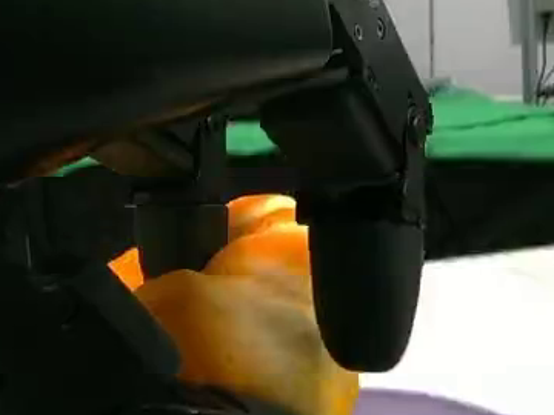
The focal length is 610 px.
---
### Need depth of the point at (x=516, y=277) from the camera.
roughly 49.6 cm

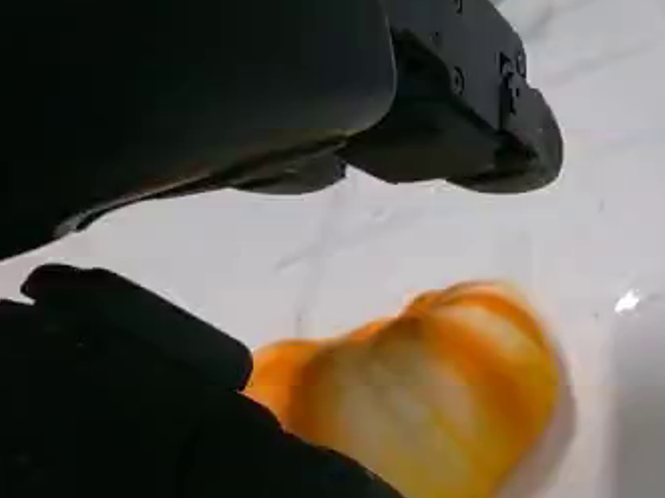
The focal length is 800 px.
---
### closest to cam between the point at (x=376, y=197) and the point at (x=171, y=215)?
the point at (x=376, y=197)

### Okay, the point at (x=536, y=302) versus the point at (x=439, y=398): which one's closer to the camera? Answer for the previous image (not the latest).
the point at (x=439, y=398)

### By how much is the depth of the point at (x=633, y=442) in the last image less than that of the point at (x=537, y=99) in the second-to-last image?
116.9 cm

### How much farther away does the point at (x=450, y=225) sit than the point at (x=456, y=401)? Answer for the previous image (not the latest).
roughly 52.7 cm

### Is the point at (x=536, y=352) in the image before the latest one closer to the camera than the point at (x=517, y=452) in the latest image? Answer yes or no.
no

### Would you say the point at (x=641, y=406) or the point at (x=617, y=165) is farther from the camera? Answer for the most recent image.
the point at (x=617, y=165)

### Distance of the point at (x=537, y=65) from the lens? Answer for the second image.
roughly 43.0 cm

